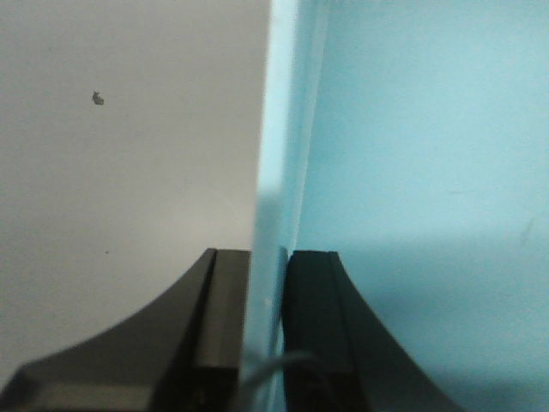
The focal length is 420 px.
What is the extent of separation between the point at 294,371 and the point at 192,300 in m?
0.025

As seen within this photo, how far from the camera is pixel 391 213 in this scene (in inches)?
6.95

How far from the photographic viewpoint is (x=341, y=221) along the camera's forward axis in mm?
182

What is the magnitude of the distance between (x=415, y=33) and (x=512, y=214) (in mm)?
82

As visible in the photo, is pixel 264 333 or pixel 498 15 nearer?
pixel 264 333

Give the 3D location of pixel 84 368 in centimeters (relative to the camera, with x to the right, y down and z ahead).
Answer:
(-2.6, 2.6, 6.2)

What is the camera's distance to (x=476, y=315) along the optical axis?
183mm

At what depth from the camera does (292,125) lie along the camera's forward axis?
103 mm

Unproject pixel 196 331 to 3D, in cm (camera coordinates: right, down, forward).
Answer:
(-1.3, 2.8, 8.3)

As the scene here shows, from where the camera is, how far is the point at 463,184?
0.558 ft

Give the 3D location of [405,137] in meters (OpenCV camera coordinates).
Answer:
(0.056, -0.020, 0.169)

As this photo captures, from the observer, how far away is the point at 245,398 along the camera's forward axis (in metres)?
0.085

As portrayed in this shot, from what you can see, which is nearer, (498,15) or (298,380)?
(298,380)

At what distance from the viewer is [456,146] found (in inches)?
6.60

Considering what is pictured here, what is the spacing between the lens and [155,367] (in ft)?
0.206

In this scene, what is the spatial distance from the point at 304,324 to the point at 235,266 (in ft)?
0.094

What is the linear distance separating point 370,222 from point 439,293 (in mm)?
43

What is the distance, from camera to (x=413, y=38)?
165 mm

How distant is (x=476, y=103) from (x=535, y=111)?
25 millimetres

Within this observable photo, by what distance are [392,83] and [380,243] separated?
6.6 cm
